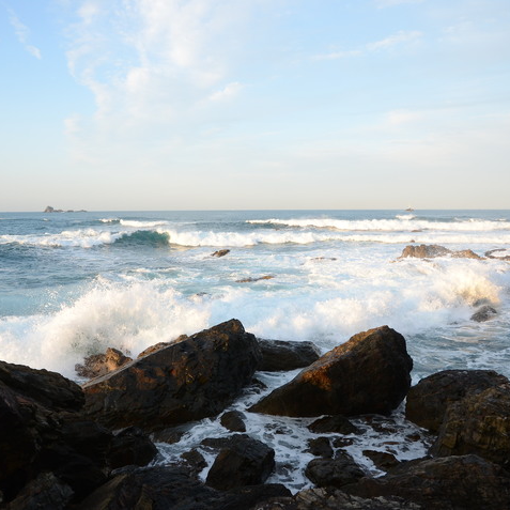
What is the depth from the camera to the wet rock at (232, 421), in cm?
537.1
